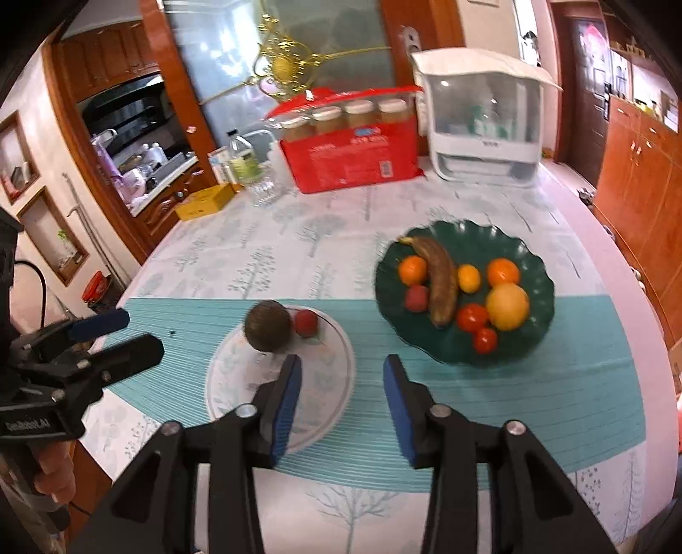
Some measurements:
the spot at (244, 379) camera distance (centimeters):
29.8
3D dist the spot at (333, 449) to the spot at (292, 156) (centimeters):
53.1
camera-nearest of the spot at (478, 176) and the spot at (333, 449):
spot at (333, 449)
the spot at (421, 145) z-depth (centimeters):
59.2
